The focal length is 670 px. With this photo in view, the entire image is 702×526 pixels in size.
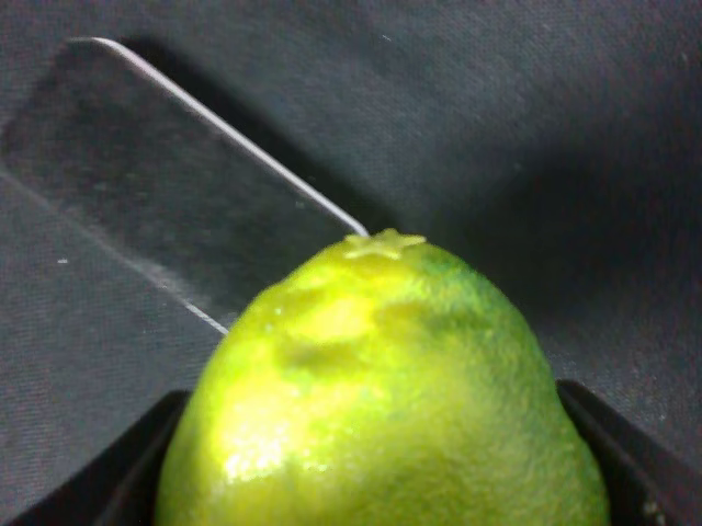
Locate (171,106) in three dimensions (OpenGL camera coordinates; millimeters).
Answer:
(-59, 51, -222)

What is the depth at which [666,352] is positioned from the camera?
253 mm

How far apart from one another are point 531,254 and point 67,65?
0.174 m

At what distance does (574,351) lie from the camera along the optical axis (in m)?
0.252

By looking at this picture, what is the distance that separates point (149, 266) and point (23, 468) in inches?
3.88

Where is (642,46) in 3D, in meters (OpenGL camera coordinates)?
(0.105, 0.077, -0.243)

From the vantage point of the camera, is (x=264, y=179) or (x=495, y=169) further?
(x=495, y=169)

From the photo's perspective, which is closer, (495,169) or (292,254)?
(292,254)

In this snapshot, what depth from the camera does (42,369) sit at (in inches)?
9.83

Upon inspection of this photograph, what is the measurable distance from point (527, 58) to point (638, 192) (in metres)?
0.064

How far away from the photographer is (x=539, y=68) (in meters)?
0.244

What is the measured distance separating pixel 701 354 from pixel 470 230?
3.90 inches

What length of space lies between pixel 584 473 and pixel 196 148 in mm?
170

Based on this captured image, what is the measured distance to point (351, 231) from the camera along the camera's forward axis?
224 mm

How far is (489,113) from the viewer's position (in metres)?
0.245

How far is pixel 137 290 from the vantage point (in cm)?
24.8

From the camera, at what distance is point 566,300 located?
251 millimetres

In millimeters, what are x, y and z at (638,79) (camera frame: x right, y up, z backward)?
(105, 65, -245)

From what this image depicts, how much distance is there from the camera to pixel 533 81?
9.61 inches

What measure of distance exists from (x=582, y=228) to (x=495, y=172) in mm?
39

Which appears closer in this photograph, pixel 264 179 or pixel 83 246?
pixel 264 179
